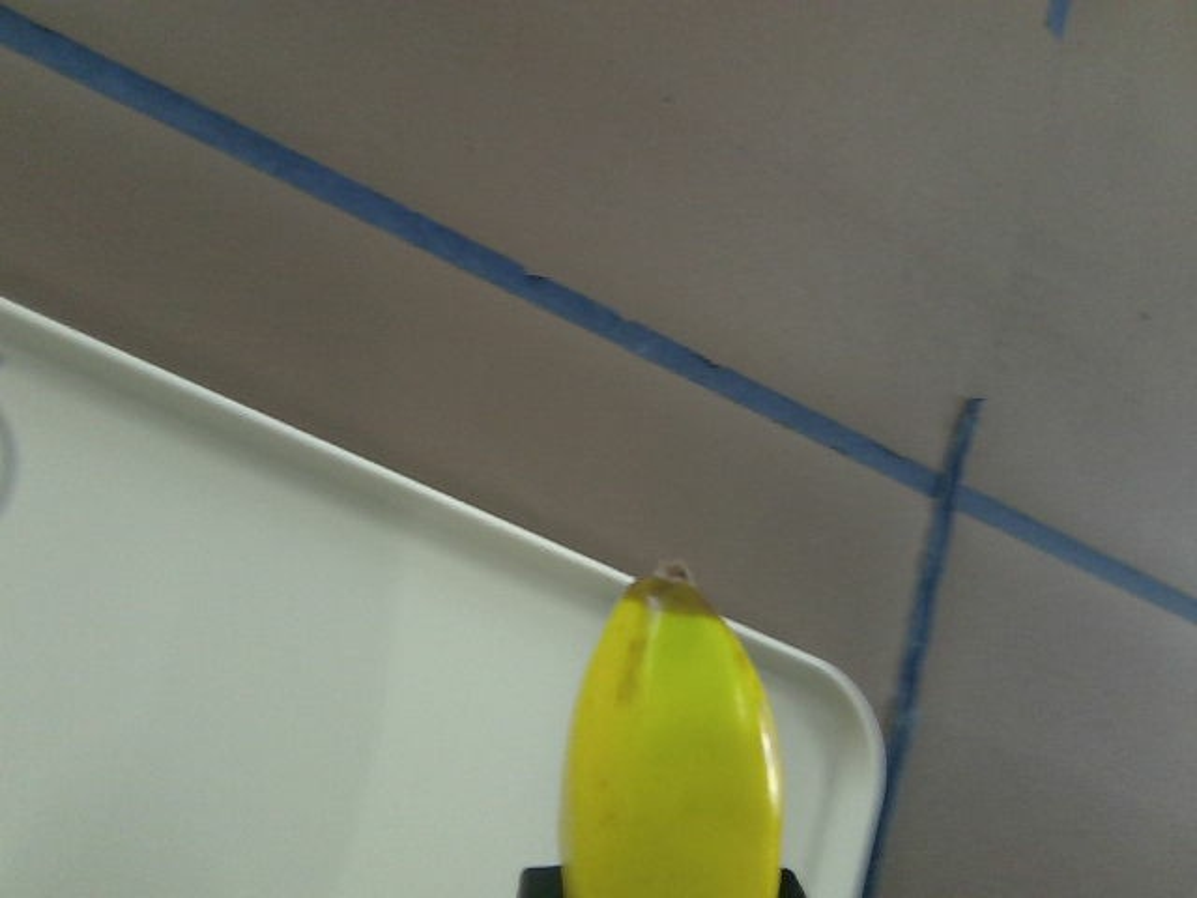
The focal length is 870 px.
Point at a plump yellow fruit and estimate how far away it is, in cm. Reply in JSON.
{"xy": [670, 796], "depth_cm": 13.1}
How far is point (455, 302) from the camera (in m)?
0.254
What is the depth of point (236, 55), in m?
0.237
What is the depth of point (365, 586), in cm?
23.5
